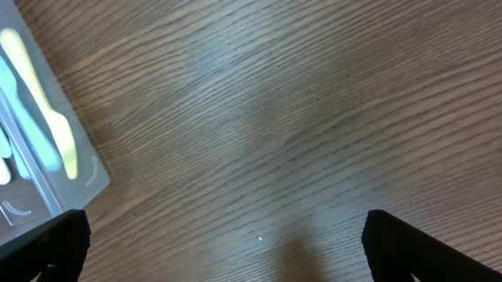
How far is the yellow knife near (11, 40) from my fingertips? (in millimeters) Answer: About 329 mm
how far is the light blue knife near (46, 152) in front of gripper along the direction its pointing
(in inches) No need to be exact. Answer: About 8 in
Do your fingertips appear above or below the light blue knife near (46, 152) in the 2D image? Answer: Below
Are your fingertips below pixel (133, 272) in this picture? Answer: No
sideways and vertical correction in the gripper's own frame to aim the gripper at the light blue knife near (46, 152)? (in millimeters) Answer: Left: 199 mm, down: 97 mm
